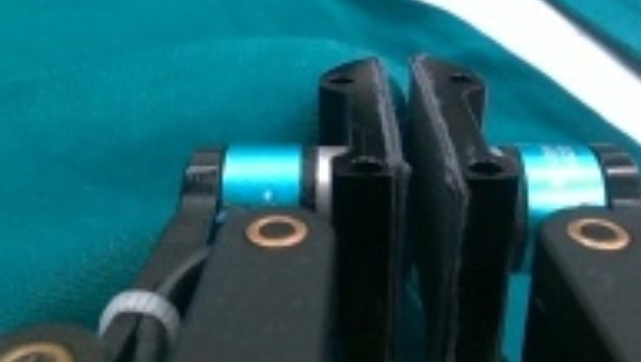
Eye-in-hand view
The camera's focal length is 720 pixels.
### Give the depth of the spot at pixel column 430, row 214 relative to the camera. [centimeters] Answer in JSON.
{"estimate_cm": 9.4}

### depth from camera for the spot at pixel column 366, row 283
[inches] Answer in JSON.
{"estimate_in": 3.6}

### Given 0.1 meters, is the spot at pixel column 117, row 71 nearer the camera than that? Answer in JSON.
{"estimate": false}

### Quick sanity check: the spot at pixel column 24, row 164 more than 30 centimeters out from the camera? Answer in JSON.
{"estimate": false}

